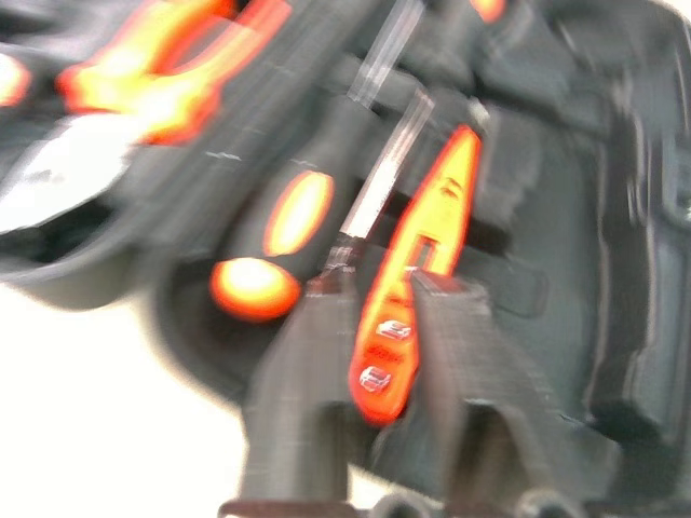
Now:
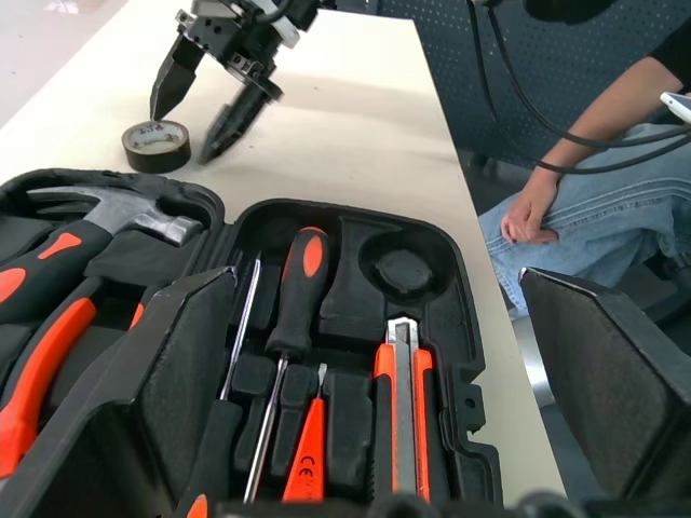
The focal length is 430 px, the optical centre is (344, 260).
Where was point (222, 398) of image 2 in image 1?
[357, 101]
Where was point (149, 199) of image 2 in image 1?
out of view
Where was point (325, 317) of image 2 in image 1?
[493, 60]
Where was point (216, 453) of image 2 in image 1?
[343, 147]
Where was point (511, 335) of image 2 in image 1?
out of view
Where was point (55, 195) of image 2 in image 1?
out of view
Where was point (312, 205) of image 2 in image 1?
out of view
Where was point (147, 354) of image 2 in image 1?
on the gripper
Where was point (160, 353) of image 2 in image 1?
on the gripper
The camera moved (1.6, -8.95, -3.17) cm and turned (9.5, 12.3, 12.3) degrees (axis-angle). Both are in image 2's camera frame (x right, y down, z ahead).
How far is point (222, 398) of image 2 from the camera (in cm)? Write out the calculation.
In image 1: (357, 101)
Lens distortion: small
With the camera's turn undone = (357, 101) rotated by (-9.5, -12.3, -12.3) degrees = (240, 186)
Disparity in y = 186 − 398 = -212 px
Pixels from centre = 186 − 260 = -74 px
Depth = (focal length × move down − pixels from centre × move ahead) ÷ disparity = (430 × (-8.95) − (-74) × (-3.17)) ÷ (-212) = (-3848.5 − 234.58) ÷ (-212) = -4083.08 ÷ (-212) = 19.3 cm
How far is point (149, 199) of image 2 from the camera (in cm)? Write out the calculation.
In image 1: out of view, so can't triangulate
Depth by eye ≈ 27.1 cm
